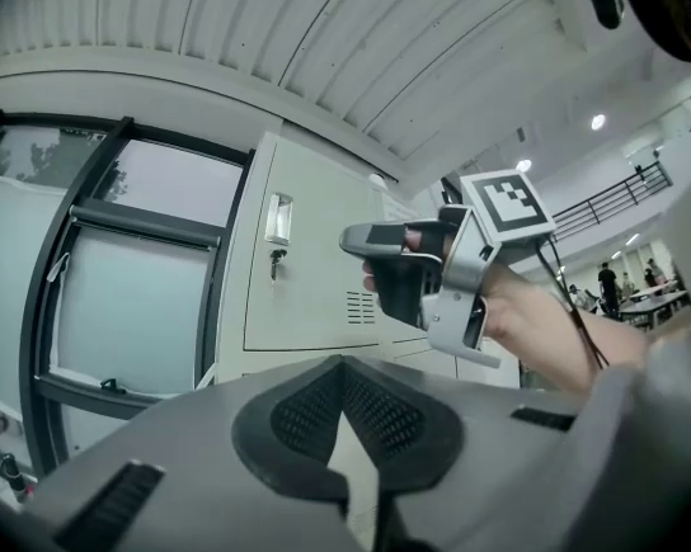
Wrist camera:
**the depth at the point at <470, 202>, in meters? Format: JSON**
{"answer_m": 0.132}

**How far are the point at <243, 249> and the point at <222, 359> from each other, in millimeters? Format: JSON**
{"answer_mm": 159}

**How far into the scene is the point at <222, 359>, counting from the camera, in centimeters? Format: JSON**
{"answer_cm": 21.4}

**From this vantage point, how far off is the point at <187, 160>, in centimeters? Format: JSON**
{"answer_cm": 89.5}

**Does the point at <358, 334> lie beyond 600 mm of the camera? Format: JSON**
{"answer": false}

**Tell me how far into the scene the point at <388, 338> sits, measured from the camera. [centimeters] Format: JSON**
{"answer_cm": 39.3}

